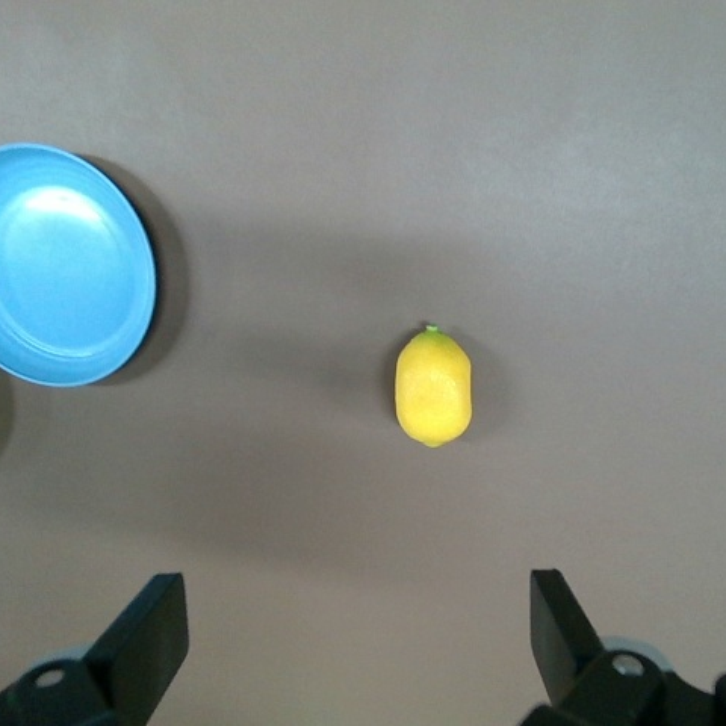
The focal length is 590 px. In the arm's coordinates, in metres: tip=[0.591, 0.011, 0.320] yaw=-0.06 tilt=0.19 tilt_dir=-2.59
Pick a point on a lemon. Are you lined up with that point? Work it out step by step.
Lemon: pixel (433, 371)
Going straight down, the gripper lands at: (437, 366)
Error right in the image ≈ -0.004 m
Error up in the image ≈ -0.003 m
Image right, in the arm's axes = (cos(yaw), sin(yaw)) = (cos(-0.06), sin(-0.06)) = (0.998, -0.060)
Image up, in the arm's axes = (-sin(yaw), cos(yaw)) = (0.060, 0.998)
Move = error right × image right + error up × image up = -0.004 × (0.998, -0.060) + (-0.003) × (0.060, 0.998) = (-0.004, -0.003) m
New position = tip + move = (0.591, 0.011) + (-0.004, -0.003) = (0.587, 0.008) m
Length of the move = √((-0.004)² + (-0.003)²) = 0.005 m
Lined up (within 0.02 m)? 0.005 < 0.02, so yes
